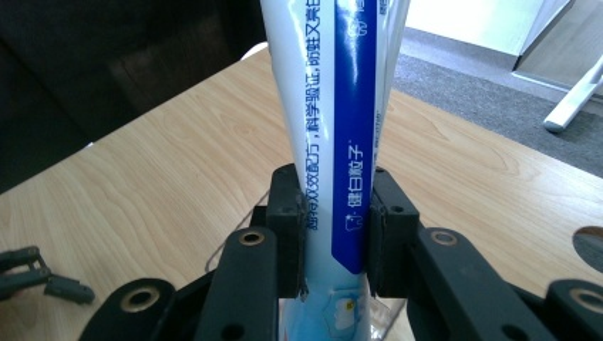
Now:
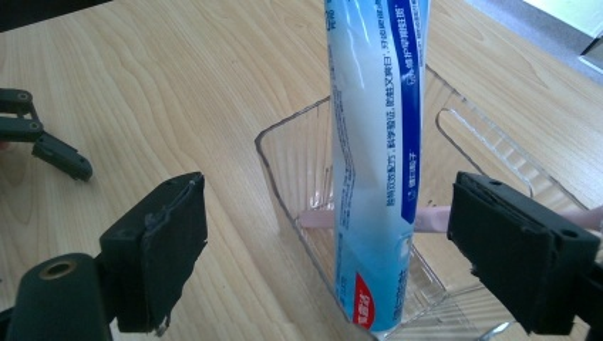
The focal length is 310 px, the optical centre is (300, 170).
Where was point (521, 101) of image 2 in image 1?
[429, 156]
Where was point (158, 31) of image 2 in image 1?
[133, 162]
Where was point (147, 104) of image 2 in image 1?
[132, 228]
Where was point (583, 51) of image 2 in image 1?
[513, 68]
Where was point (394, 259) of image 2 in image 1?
[320, 327]
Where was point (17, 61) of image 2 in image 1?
[21, 215]
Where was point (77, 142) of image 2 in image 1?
[78, 274]
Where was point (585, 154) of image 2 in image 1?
[484, 190]
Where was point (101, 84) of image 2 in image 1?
[92, 219]
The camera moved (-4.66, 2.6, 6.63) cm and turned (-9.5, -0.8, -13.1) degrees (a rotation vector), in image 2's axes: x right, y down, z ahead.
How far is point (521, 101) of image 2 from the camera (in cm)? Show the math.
In image 1: (429, 156)
Lens distortion: small
With the camera's turn undone = (429, 156) rotated by (9.5, 0.8, 13.1) degrees = (442, 135)
Shift in x = 442 - 521 = -79 px
Pixels from centre = 442 - 300 = 142 px
Depth = (focal length · move right - pixels from centre · move ahead) / shift = (310 · (-4.66) - 142 · 6.63) / (-79) = (-1444.6 - 941.46) / (-79) = -2386.06 / (-79) = 30.2 cm
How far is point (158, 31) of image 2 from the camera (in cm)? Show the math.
In image 1: (133, 162)
Lens distortion: small
With the camera's turn undone = (133, 162) rotated by (9.5, 0.8, 13.1) degrees = (146, 72)
Shift in y = 72 - 31 = 41 px
Pixels from centre = 72 - 170 = -98 px
Depth = (focal length · move down - pixels from centre · move ahead) / shift = (310 · 2.6 - (-98) · 6.63) / 41 = (806 - (-649.74)) / 41 = 1455.74 / 41 = 35.5 cm
